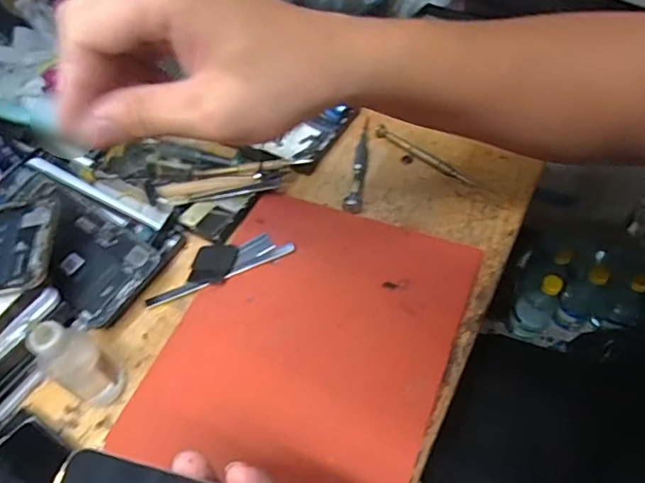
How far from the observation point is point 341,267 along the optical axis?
0.433 meters

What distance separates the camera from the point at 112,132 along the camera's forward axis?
0.756 feet

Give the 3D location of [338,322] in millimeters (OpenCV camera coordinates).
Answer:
(13, 63, 406)

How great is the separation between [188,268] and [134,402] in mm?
118

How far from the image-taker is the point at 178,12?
0.205 m

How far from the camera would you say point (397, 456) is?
13.70 inches

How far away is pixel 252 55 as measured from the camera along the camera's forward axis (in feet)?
0.713

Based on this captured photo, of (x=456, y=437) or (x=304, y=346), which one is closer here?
(x=304, y=346)

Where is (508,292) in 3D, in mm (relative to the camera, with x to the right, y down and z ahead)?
(368, 101, 1046)

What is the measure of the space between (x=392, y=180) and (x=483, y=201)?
0.276ft

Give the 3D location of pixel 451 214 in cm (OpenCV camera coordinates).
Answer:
(11.2, -2.4, 46.1)

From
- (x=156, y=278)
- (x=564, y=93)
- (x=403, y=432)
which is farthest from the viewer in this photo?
(x=156, y=278)

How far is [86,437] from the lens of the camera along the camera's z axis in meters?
0.375

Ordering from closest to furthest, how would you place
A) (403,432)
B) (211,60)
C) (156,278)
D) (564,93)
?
1. (211,60)
2. (564,93)
3. (403,432)
4. (156,278)

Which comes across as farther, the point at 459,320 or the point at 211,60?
the point at 459,320

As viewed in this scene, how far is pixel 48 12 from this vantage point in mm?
542

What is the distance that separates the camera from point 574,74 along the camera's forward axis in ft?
0.919

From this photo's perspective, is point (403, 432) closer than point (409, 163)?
Yes

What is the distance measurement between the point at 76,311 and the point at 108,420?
87mm

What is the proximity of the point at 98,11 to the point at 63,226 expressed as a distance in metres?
0.277

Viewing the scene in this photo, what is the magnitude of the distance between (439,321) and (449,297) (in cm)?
2.3

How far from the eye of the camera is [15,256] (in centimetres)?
36.7

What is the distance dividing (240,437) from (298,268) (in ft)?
0.456
